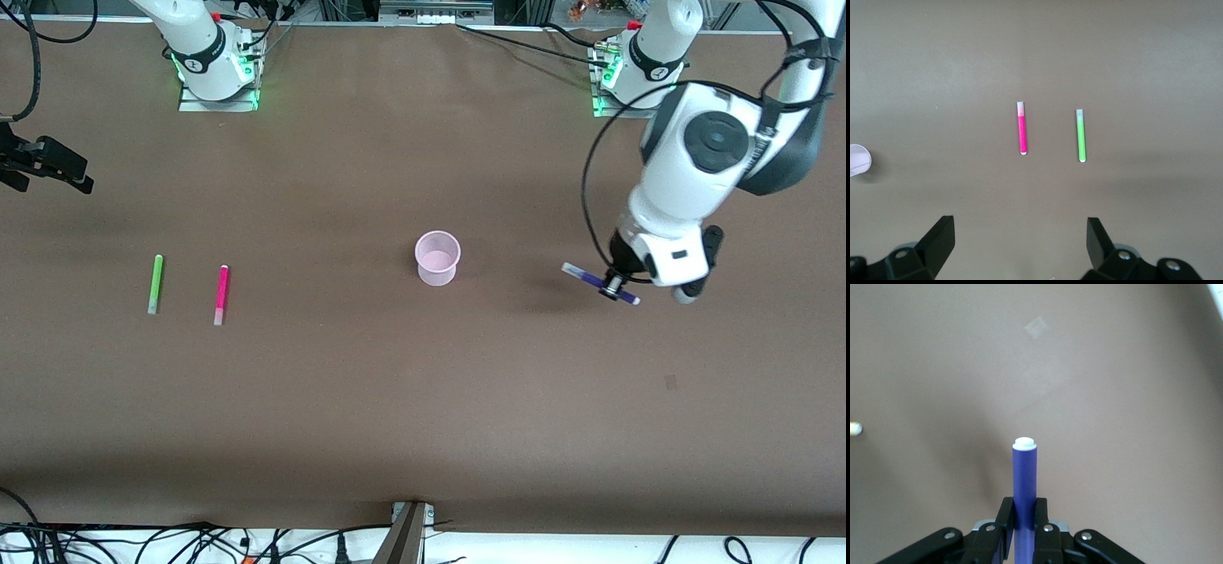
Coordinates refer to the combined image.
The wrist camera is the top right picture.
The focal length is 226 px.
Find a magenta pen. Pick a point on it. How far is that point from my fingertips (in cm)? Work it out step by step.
Where the fingertips would meet: at (1023, 223), depth ≈ 16.4 cm
Magenta pen: at (1021, 130), depth ≈ 57.4 cm
Ahead = object depth − fingertip depth = 57.4 − 16.4 = 41.0 cm
Right of the fingertips ≈ -3.1 cm
Down from the fingertips ≈ -8.7 cm
Total distance = √(ahead² + right² + down²) = √(41.0² + (-3.1)² + (-8.7)²) = 42.0 cm
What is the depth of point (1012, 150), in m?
0.586
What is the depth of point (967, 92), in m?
0.570
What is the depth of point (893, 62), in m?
0.569
